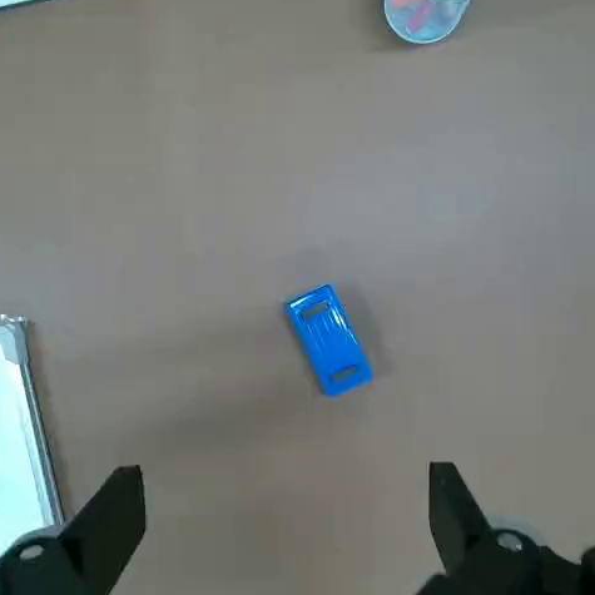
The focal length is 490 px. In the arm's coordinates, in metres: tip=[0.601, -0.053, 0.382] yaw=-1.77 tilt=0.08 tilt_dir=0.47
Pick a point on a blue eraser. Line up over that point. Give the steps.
Blue eraser: pixel (317, 313)
Spot straight below the gripper: (325, 331)
Offset right in the image ≈ -0.009 m
Offset up in the image ≈ 0.019 m
Image right, in the arm's axes = (cos(yaw), sin(yaw)) = (cos(-1.77), sin(-1.77)) = (-0.198, -0.980)
Image up, in the arm's axes = (-sin(yaw), cos(yaw)) = (0.980, -0.198)
Move = offset right × image right + offset up × image up = -0.009 × (-0.198, -0.980) + 0.019 × (0.980, -0.198) = (0.020, 0.005) m
Target = tip + move = (0.601, -0.053) + (0.020, 0.005) = (0.621, -0.048) m
Length of the move = √(0.020² + 0.005²) = 0.021 m
Lined up before moving (within 0.02 m)? 0.021 ≥ 0.02, so no
